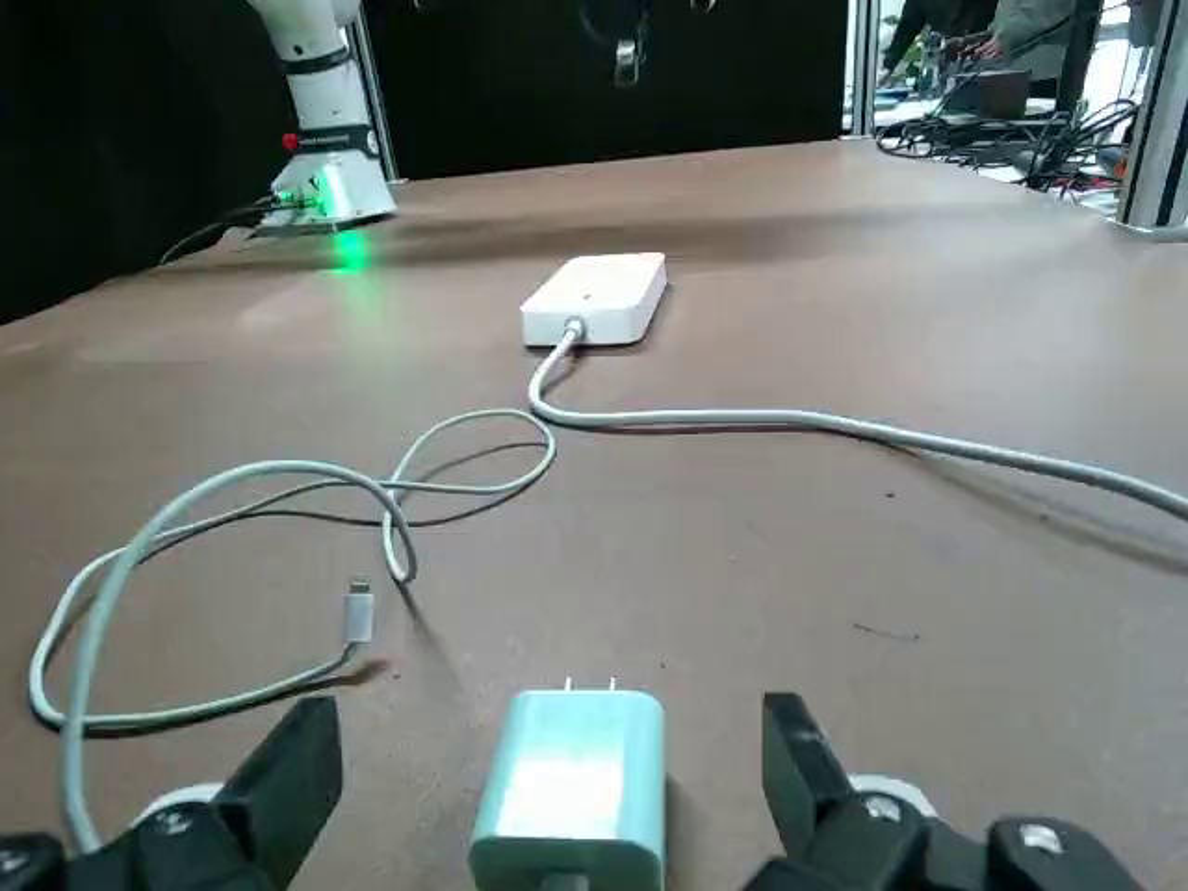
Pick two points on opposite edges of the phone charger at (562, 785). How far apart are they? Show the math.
True span ≈ 4.2 cm
Edges: (485, 785), (665, 785)
Apparent span = 665 - 485 = 180 px
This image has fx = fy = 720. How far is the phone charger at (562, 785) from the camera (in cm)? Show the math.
Distance from the camera = focal length * true span / apparent span = 720 * 4.2 / 180 = 16.8 cm
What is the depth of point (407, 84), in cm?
169.2
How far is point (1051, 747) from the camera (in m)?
0.187
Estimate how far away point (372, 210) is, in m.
1.182
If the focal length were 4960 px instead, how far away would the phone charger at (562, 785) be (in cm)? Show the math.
Distance from the camera = focal length * true span / apparent span = 4960 * 4.2 / 180 = 115.7 cm
